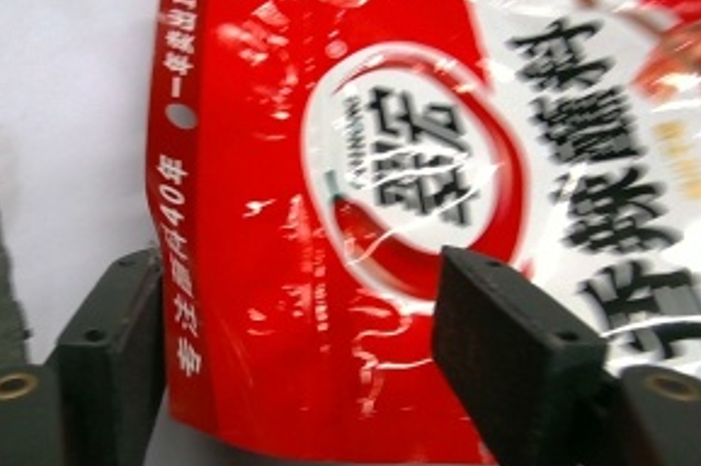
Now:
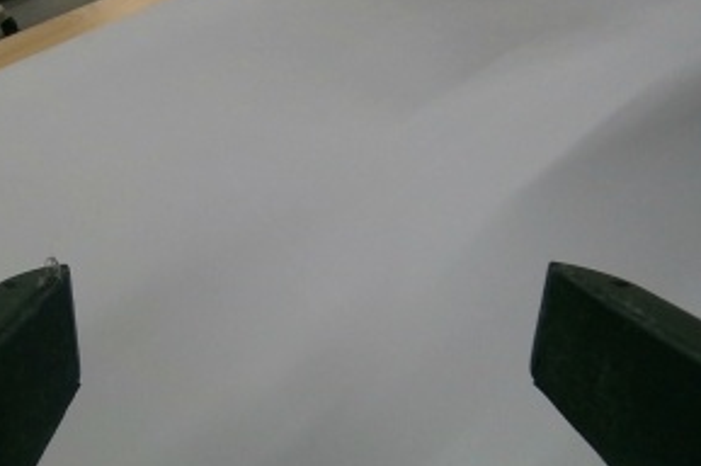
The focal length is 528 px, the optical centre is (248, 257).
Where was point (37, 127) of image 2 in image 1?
out of view
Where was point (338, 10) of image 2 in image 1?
out of view
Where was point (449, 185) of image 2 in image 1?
out of view
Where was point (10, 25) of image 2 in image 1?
out of view
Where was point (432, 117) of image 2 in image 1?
out of view
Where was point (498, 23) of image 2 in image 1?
out of view
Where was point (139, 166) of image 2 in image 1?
out of view
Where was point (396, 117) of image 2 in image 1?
out of view
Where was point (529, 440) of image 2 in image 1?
out of view
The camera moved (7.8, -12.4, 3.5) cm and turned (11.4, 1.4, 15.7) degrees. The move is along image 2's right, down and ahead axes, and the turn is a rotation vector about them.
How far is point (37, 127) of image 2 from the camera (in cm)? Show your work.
Match in image 1: out of view, so can't triangulate
Depth ≈ 29.5 cm
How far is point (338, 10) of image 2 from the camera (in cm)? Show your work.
Match in image 1: out of view, so can't triangulate
Depth ≈ 34.5 cm
